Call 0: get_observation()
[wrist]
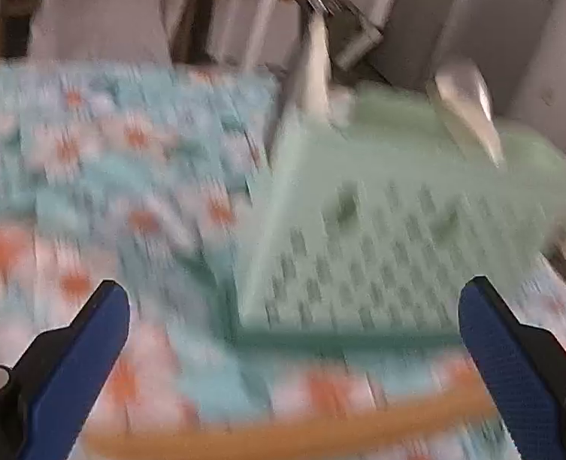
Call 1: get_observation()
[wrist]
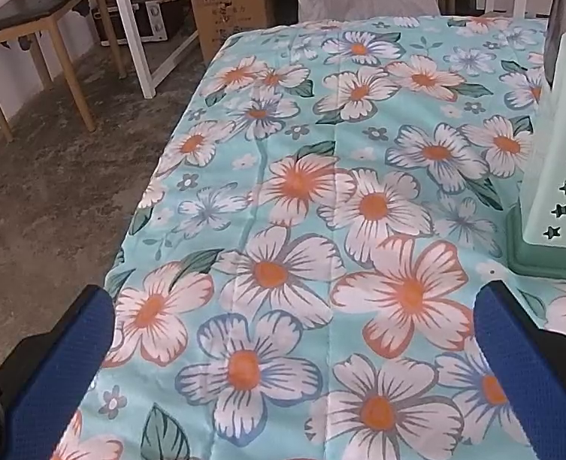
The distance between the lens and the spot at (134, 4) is 162.5 cm.
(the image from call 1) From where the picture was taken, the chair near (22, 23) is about 105.6 cm away.
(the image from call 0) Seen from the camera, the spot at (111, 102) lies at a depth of 37.1 cm.
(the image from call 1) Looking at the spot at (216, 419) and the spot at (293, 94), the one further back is the spot at (293, 94).
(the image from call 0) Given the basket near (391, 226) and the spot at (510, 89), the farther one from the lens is the spot at (510, 89).
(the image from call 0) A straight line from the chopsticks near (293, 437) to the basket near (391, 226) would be 11.4 cm long.
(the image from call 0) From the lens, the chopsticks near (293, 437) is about 21.3 cm away.
